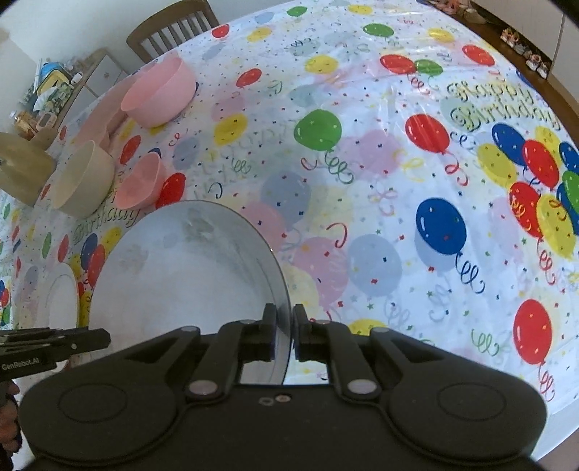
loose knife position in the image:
Not in frame.
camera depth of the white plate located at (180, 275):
19.4 cm.
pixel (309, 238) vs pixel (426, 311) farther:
Pixel (309, 238).
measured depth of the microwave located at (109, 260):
Not in view.
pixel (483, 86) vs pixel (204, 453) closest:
Pixel (204, 453).
